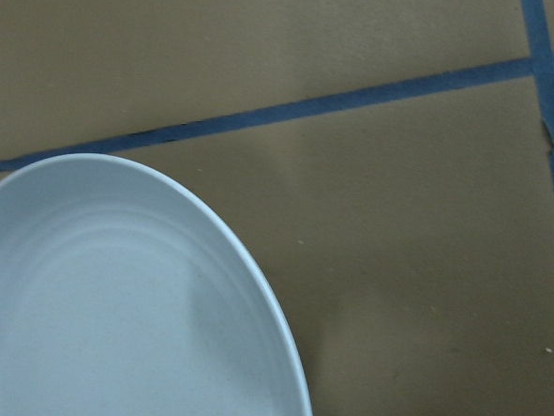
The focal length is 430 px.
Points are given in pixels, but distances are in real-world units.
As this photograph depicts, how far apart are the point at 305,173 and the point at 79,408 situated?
0.553ft

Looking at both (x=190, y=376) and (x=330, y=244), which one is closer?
(x=190, y=376)

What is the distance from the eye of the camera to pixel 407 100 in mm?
241

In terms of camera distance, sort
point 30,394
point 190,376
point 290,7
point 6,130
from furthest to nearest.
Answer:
1. point 6,130
2. point 290,7
3. point 30,394
4. point 190,376

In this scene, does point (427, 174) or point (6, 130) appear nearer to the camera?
point (427, 174)

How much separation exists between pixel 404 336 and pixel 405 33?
16.6 cm

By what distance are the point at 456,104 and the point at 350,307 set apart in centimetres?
12.3

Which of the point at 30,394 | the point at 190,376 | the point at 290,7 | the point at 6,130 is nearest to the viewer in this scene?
the point at 190,376

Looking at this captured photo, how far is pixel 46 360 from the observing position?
0.218 meters

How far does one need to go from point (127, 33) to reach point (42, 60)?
69 millimetres

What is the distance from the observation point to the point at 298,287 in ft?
0.799

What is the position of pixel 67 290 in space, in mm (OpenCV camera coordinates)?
(-105, 42, 216)

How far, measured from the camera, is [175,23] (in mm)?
280

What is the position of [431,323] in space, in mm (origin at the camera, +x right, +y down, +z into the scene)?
(81, 60, 227)

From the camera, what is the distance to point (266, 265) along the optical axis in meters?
0.249

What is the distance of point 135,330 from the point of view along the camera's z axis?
0.205m

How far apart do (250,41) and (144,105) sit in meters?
0.079

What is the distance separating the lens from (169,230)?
8.53 inches

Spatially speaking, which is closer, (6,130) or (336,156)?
(336,156)

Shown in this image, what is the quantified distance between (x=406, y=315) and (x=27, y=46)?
0.311m

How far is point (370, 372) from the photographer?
0.231 metres

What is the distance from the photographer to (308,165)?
0.251m

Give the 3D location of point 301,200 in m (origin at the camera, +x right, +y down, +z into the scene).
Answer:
(0.014, -0.004, 0.249)
